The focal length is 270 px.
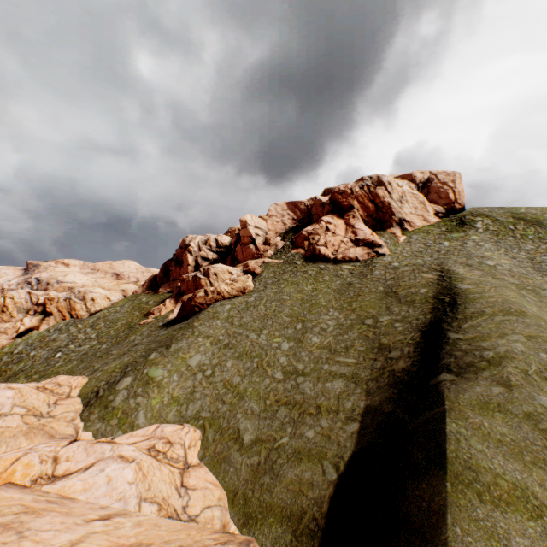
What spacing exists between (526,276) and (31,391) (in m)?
48.5

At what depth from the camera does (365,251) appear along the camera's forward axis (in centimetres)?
4159

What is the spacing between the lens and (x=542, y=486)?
8.96m

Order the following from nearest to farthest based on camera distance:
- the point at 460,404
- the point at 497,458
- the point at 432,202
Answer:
the point at 497,458, the point at 460,404, the point at 432,202

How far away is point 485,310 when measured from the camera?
773 inches

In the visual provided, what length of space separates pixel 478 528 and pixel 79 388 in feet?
103

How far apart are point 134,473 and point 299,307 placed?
2234 cm

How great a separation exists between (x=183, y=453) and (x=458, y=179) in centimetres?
6052

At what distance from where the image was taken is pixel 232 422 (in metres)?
20.0

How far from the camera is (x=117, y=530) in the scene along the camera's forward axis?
8.94 m

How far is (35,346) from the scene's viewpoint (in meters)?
46.8

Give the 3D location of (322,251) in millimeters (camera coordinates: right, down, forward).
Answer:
(7581, -3362, 42188)

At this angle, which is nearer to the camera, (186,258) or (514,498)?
(514,498)

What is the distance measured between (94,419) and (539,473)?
2685 cm

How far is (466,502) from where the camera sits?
877 cm

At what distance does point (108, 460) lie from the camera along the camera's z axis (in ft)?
45.4

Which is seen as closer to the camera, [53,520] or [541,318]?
[53,520]

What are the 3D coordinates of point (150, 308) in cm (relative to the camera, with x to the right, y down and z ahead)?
(-2260, 638, 5041)

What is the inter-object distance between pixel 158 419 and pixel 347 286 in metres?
25.0

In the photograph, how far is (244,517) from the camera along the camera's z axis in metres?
13.7

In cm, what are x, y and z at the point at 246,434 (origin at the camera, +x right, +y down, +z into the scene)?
(-185, 1107, 1880)

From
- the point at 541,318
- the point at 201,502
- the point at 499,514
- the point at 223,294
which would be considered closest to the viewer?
the point at 499,514

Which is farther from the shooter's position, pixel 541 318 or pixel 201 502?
pixel 541 318
